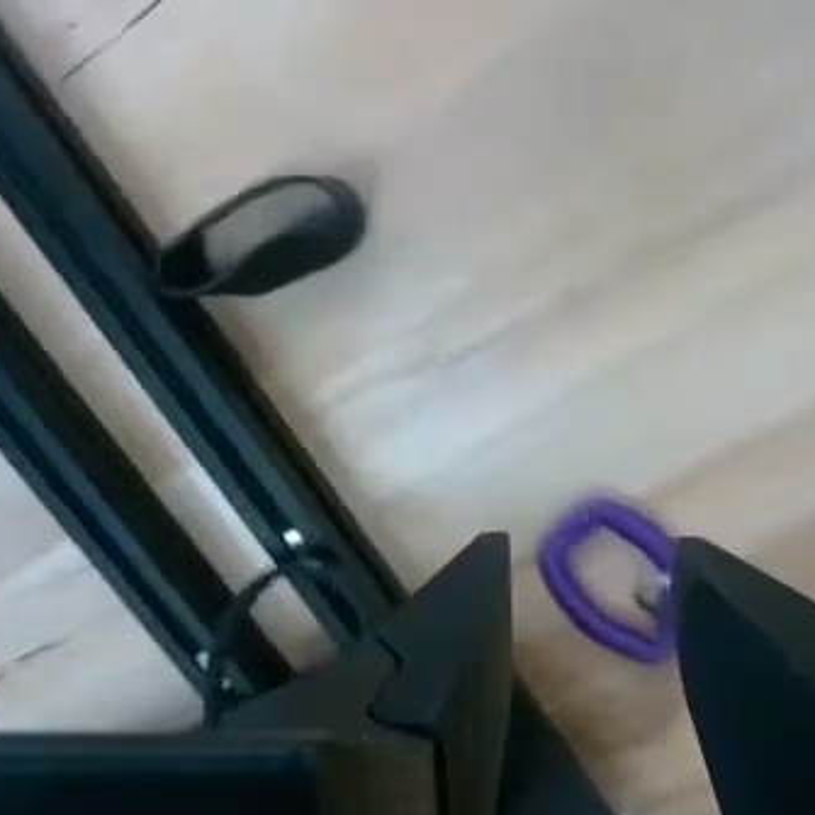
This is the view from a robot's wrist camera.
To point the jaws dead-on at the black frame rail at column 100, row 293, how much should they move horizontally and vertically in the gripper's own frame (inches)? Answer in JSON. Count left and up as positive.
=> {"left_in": 5.0, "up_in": 0.8}
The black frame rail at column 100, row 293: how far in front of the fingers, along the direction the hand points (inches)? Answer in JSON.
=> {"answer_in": 4.8}
